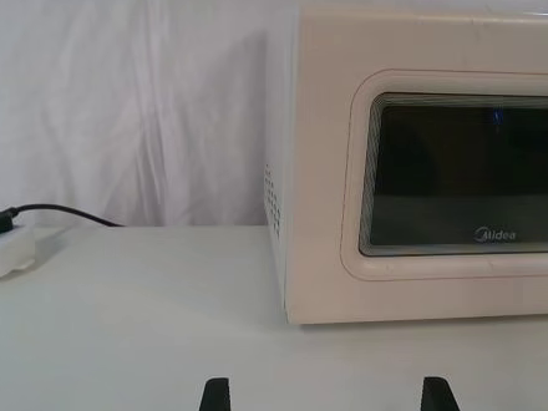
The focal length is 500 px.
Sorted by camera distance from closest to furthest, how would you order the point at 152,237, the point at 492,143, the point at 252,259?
the point at 492,143 → the point at 252,259 → the point at 152,237

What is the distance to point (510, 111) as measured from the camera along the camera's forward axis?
1.136 feet

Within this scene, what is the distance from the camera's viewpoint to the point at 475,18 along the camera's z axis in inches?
12.50

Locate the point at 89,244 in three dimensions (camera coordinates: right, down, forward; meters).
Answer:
(-0.210, 0.045, 0.570)

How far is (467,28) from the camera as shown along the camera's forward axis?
1.040 feet

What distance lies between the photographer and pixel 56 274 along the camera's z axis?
0.502 m

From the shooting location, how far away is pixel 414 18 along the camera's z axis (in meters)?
0.313

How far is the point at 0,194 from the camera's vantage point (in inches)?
26.32

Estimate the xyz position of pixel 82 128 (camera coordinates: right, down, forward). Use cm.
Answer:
(-24.4, -9.8, 64.6)

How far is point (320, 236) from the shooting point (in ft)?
1.192

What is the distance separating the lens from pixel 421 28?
1.032 feet

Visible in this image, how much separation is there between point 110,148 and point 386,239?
42.3 cm

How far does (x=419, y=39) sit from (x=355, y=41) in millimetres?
42

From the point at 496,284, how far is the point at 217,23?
0.442m

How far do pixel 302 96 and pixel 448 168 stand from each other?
124 millimetres

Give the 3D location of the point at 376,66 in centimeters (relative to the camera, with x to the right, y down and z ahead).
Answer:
(6.7, -9.0, 32.1)

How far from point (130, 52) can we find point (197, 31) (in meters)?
0.087

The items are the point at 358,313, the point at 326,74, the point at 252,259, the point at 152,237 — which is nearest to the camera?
the point at 326,74

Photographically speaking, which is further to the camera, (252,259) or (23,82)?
(23,82)

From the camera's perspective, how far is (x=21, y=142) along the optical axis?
0.649 metres

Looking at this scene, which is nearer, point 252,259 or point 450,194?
point 450,194

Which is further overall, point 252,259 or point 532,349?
point 252,259

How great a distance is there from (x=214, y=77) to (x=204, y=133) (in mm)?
73
